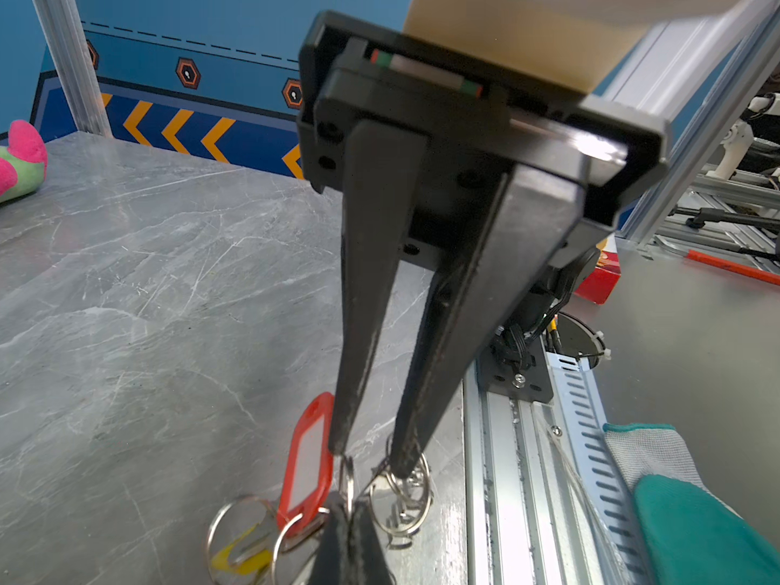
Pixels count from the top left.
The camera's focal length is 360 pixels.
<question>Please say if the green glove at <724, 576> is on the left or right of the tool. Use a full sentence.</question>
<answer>The lateral correction needed for the green glove at <724, 576> is to the right.</answer>
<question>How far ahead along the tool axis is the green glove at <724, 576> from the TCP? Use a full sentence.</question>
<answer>The along-axis distance from the fingertips to the green glove at <724, 576> works out to 78 mm.</answer>
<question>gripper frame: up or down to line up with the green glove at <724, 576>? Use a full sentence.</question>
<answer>For pointing at the green glove at <724, 576>, the required vertical shift in the end effector's frame is down.</answer>
